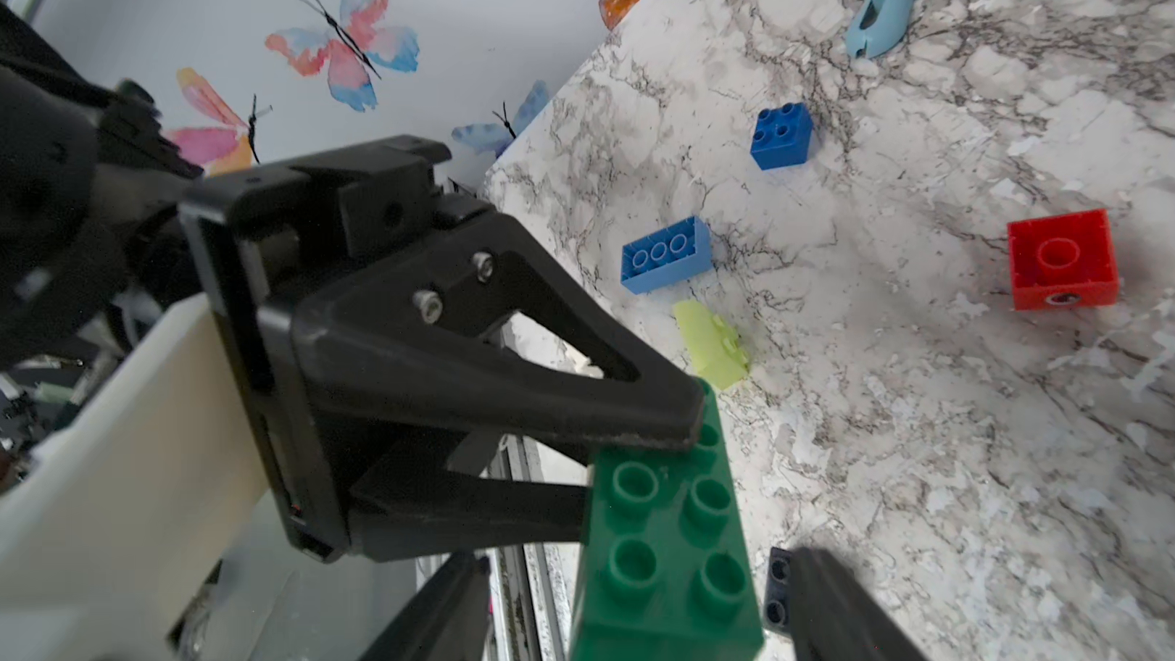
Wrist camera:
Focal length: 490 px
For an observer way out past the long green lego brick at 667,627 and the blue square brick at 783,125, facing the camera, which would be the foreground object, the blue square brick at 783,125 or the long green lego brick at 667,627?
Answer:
the blue square brick
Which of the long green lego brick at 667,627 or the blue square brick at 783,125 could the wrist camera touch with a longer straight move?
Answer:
the blue square brick
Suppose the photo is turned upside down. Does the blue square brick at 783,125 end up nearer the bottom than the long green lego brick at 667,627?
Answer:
yes
